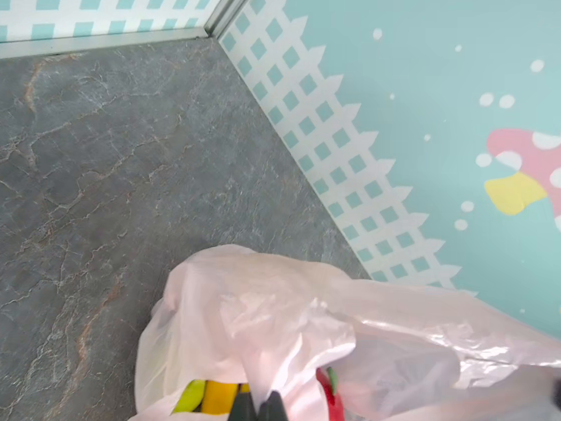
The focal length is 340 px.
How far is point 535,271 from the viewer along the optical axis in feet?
2.088

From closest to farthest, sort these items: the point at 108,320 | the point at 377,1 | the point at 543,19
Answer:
1. the point at 108,320
2. the point at 543,19
3. the point at 377,1

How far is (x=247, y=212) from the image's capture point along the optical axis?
21.89 inches

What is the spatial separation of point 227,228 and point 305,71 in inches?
13.93

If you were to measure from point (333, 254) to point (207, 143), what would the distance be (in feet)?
1.046

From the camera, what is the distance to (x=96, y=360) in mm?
319

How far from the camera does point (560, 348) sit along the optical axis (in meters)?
0.222

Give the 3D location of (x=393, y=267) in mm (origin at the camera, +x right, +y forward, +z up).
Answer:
(247, 764, -119)

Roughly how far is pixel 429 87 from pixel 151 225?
0.500 metres

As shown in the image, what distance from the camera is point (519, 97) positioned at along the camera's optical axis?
0.550 meters

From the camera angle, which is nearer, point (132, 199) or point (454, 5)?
point (132, 199)

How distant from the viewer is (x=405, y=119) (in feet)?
2.084

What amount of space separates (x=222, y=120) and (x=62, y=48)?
25.7 centimetres

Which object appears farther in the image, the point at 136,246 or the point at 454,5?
the point at 454,5

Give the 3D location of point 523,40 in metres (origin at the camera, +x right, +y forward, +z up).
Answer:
(0.348, 0.522, 0.228)

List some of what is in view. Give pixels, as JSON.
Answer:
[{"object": "green leaf", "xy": [333, 377]}]

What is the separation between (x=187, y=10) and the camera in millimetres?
621

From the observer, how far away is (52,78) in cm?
40.2
